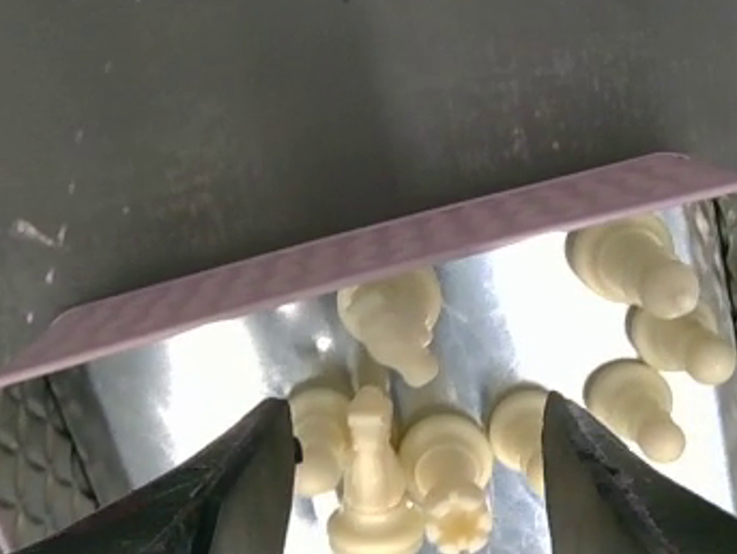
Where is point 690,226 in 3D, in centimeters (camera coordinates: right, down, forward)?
(8.0, -1.2, 20.2)

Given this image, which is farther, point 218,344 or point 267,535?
point 218,344

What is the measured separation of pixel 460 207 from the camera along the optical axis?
199mm

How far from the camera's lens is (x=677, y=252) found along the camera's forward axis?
0.668 feet

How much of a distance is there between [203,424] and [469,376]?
68 mm

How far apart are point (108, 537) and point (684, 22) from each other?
17.4cm

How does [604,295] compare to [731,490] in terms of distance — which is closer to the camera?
[604,295]

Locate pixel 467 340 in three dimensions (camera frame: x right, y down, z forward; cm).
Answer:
(2.5, 1.6, 21.0)

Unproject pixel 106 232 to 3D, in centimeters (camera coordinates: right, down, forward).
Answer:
(-6.2, -1.0, 20.7)

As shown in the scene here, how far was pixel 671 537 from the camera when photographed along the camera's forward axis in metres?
0.085

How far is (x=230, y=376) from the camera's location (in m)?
0.212

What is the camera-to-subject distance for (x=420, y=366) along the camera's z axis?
0.567 ft

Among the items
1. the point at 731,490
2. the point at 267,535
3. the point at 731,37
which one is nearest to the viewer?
the point at 267,535

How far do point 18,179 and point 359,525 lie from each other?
4.48 inches

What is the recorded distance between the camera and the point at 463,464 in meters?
0.198

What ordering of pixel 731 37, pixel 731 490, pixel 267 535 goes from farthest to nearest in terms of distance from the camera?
pixel 731 490 > pixel 731 37 > pixel 267 535

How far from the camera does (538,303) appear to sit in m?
0.209

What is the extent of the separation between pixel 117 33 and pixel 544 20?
0.098 meters

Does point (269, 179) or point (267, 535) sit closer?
point (267, 535)

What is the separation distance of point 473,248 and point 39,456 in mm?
112

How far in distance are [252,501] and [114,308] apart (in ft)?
0.318

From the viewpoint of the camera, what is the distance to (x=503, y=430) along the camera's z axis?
208mm

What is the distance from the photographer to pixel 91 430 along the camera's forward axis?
21.4 centimetres
